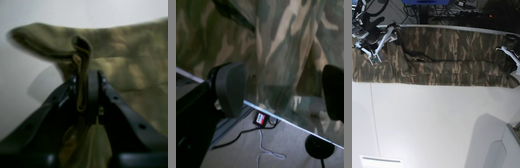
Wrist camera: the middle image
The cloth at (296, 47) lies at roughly 12.5 cm from the camera.
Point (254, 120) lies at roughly 90.9 cm from the camera.
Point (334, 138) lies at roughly 14.0 cm from the camera.
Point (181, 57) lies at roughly 21.3 cm from the camera.
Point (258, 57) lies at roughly 13.5 cm from the camera.
